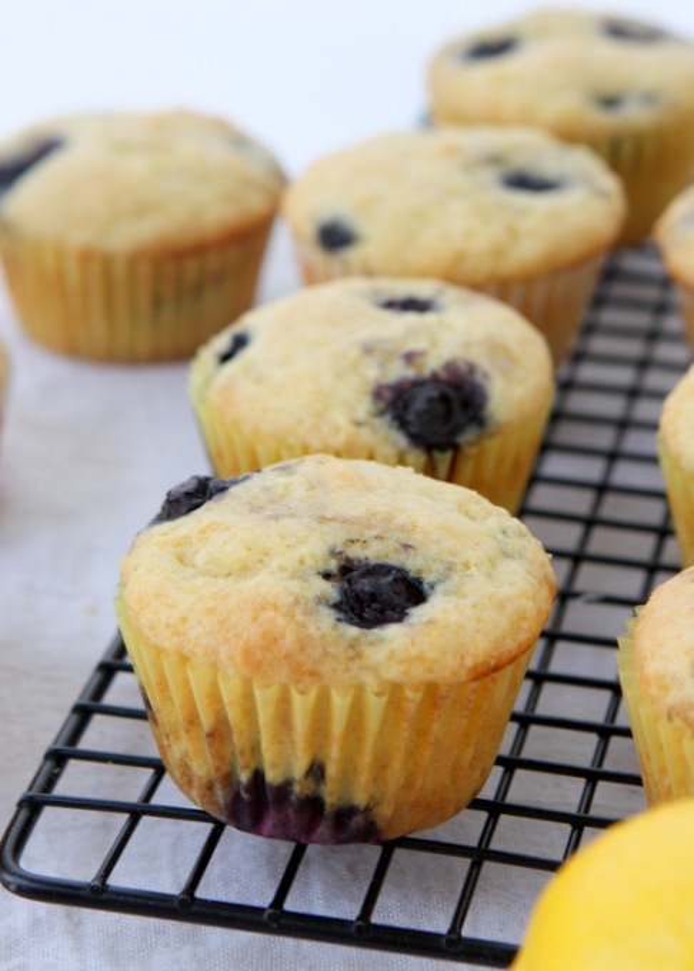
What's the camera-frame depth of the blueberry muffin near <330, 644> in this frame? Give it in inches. It's about 10.8 in away.
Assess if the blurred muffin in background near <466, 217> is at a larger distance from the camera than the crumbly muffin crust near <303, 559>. Yep.
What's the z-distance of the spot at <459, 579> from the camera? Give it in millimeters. It's 289 mm away.
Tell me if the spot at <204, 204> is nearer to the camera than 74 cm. Yep.
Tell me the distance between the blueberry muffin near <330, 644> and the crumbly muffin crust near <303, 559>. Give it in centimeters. approx 1.8 cm
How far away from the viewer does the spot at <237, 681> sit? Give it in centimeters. About 27.5 cm from the camera.
